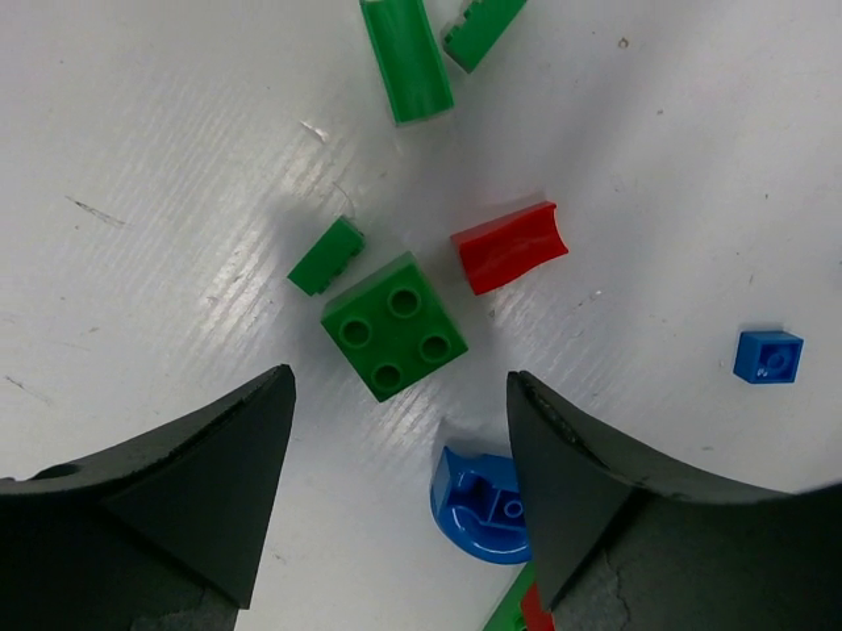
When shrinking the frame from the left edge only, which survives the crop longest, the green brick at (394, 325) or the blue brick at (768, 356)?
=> The blue brick.
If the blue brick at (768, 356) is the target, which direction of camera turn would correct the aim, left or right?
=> Right.
